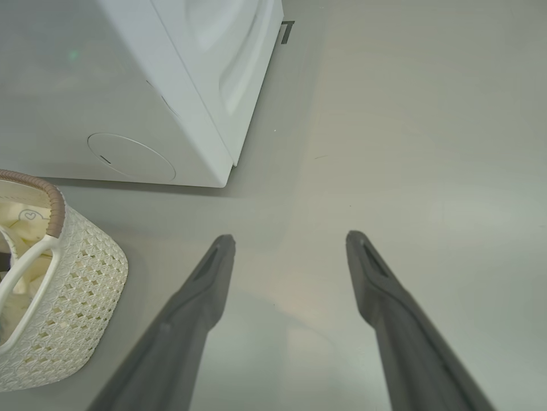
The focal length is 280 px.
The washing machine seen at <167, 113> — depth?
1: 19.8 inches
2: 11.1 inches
2

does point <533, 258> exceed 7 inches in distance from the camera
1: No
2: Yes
2

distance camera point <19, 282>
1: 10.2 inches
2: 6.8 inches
1

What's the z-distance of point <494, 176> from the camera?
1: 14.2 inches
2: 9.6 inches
1

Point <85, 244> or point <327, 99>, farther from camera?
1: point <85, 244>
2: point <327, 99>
2

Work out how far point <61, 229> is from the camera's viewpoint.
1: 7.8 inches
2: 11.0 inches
2

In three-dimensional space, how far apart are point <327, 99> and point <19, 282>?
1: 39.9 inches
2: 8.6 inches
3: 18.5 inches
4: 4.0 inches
3

